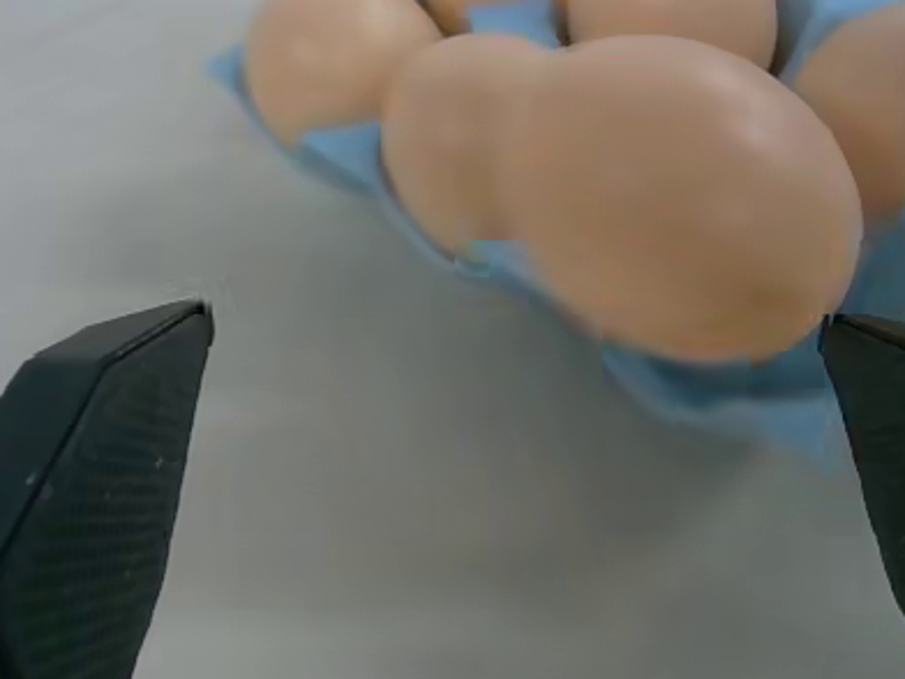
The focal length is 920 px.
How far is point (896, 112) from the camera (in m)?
0.136
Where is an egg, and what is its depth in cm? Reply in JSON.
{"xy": [682, 202], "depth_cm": 10.6}
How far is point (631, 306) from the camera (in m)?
0.112
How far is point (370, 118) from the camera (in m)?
0.171
